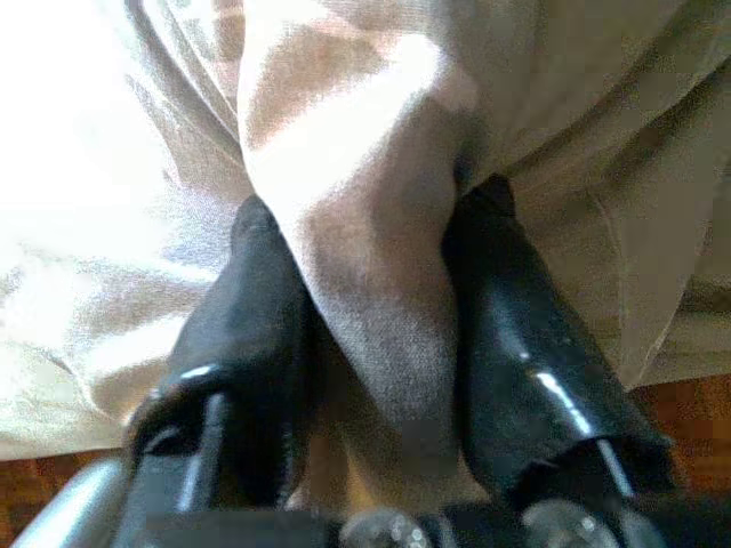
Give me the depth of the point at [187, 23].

approximately 0.073 meters

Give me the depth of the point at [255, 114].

approximately 0.062 meters

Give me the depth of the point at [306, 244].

approximately 0.055 meters

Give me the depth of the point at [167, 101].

approximately 0.090 meters

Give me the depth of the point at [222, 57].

approximately 0.072 meters

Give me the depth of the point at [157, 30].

approximately 0.080 meters

